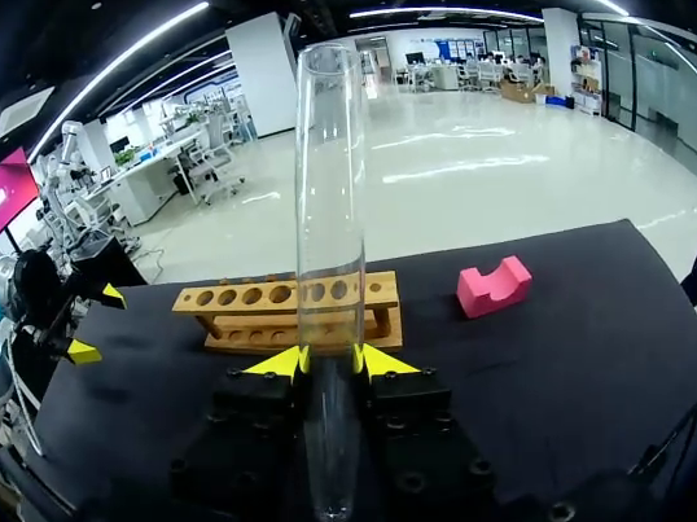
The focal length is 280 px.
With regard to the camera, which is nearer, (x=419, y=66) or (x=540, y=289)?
(x=540, y=289)

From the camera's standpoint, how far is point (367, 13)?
14.227ft

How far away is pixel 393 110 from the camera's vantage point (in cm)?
423.0

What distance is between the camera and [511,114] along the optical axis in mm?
3516

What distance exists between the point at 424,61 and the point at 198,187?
578.2 centimetres

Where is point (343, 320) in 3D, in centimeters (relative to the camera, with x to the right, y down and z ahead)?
(-0.2, 2.1, 9.3)

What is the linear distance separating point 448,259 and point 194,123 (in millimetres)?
4600

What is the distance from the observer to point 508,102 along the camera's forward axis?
4.150 m

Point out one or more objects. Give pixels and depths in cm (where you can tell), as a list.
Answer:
- pink block (495, 284): 27.7 cm
- clear test tube (332, 180)

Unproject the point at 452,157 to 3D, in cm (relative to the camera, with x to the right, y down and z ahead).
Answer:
(108.9, -106.2, 255.1)

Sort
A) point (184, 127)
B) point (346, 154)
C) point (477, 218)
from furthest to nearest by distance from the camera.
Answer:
point (184, 127), point (477, 218), point (346, 154)

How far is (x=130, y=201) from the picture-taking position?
2681 millimetres

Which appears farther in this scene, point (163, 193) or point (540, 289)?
point (163, 193)

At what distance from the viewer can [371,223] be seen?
1922 mm

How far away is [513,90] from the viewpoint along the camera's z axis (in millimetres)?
4153

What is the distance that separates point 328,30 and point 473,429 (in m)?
6.965

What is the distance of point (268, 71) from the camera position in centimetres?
381.4

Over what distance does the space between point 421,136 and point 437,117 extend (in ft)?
3.039
